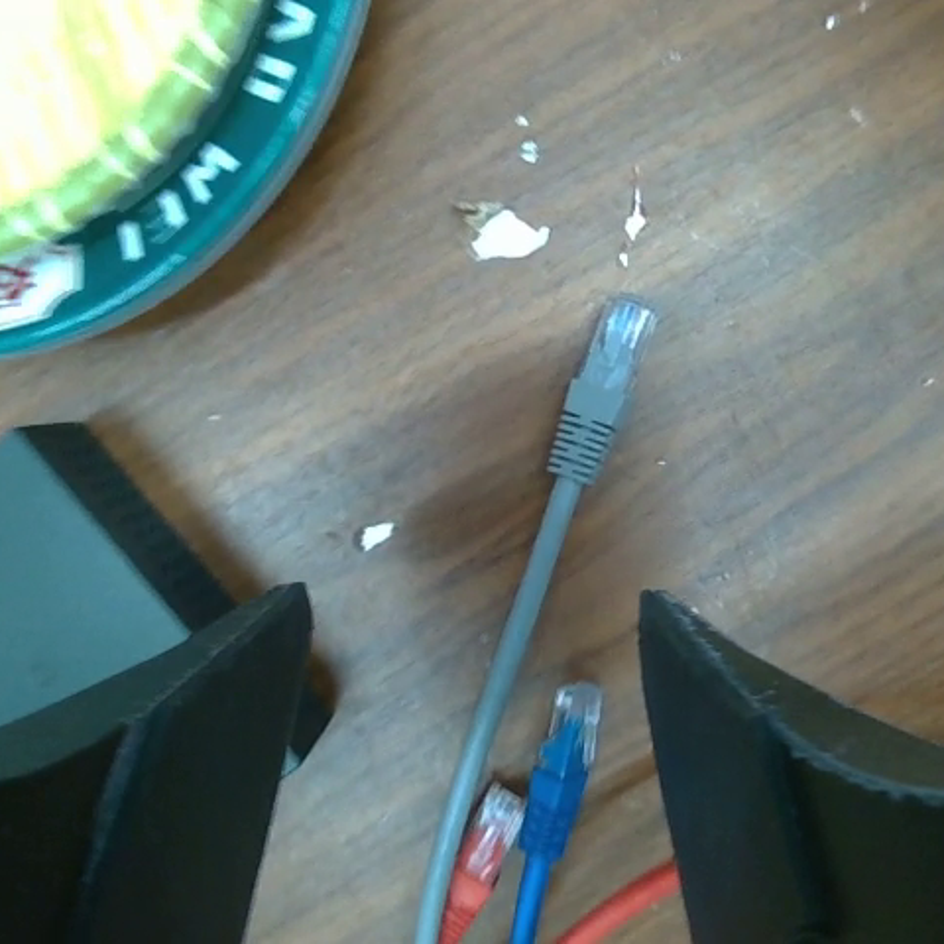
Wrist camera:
Input: To bring the grey plug seen at <618, 339> to the middle of the view, should the image content be dragged right or left?
Output: Left
Input: Rejecting the object shown higher in the frame, which of the grey plug seen at <618, 339> or the red plug seen at <492, 826> would be chosen?
Output: The red plug
